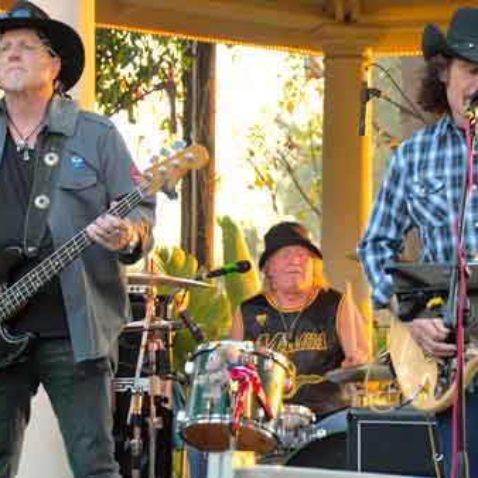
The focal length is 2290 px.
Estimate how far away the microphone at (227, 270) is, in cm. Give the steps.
Edge pixels: (199, 276), (251, 268)
Physical span across the line of sight ~ 29.1 cm
Span in the image = sqrt((251 - 199)**2 + (276 - 268)**2) = 53 px
Depth = focal length * physical span / span in the image = 2290 * 29.1 / 53 = 1257.3 cm
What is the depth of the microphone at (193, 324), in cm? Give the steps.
Edge pixels: (180, 310), (203, 342)
Physical span across the line of sight ~ 21.6 cm
Span in the image = sqrt((203 - 180)**2 + (342 - 310)**2) = 39 px
Depth = focal length * physical span / span in the image = 2290 * 21.6 / 39 = 1268.3 cm
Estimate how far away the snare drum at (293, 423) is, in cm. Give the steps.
Edge pixels: (293, 404), (293, 448)
Physical span across the line of sight ~ 22.4 cm
Span in the image = 448 - 404 = 44 px
Depth = focal length * physical span / span in the image = 2290 * 22.4 / 44 = 1165.8 cm
